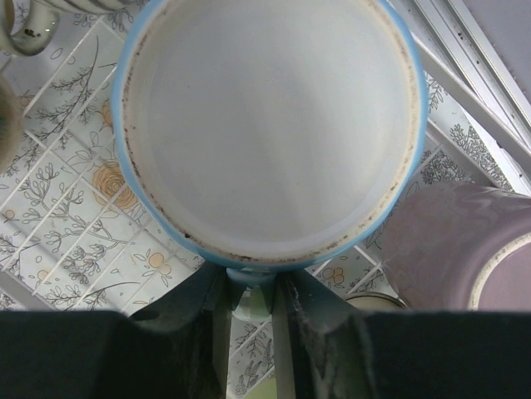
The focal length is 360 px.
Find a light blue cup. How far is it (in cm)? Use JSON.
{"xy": [269, 97], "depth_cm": 9.5}
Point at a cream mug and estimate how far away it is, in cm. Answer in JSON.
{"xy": [26, 42], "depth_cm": 19.8}
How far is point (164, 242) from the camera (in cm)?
28.4
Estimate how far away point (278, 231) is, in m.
0.10
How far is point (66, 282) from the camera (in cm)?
28.9
